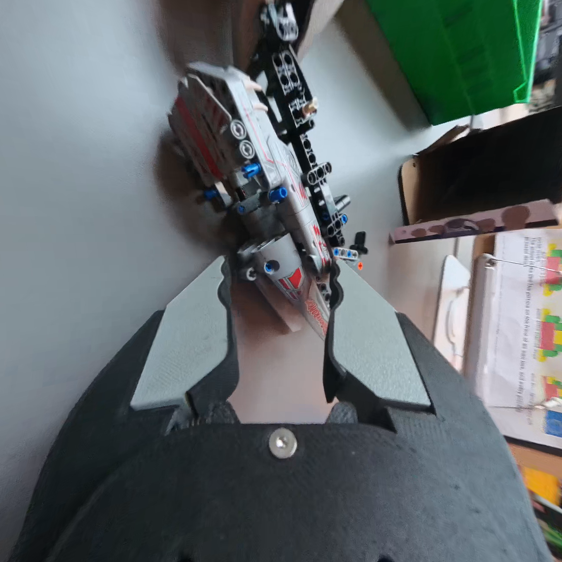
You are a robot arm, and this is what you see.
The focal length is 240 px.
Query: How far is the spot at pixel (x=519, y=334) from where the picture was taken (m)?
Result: 0.319 metres
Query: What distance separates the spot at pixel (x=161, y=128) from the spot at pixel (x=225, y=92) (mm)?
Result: 52 millimetres
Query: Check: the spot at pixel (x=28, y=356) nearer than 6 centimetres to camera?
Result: No
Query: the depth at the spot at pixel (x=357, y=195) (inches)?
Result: 10.0 inches
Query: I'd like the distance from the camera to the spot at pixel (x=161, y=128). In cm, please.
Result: 13.3 centimetres
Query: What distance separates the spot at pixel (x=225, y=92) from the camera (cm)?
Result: 10.4 centimetres
